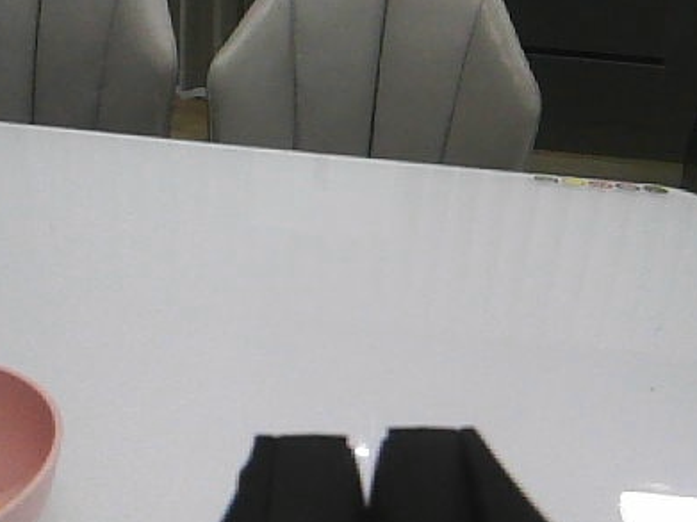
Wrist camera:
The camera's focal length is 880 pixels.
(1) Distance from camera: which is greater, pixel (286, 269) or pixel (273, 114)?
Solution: pixel (273, 114)
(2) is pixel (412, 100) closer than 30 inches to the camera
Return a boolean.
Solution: false
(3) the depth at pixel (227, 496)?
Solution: ~16.0 inches
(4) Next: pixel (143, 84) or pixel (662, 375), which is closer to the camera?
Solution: pixel (662, 375)
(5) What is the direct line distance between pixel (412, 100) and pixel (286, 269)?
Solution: ~27.9 inches
